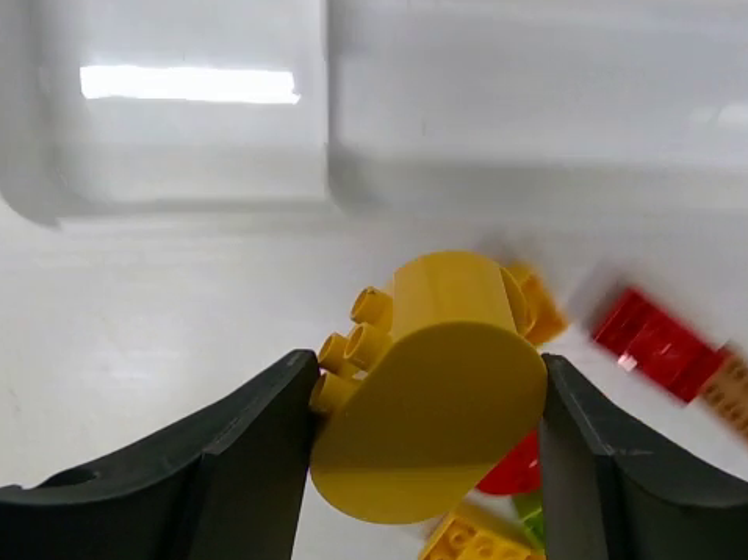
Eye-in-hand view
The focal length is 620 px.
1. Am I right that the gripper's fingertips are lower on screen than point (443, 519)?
no
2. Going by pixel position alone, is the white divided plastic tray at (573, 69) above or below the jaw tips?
above
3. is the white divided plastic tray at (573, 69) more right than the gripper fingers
yes
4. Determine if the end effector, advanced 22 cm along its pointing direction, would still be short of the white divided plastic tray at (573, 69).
no
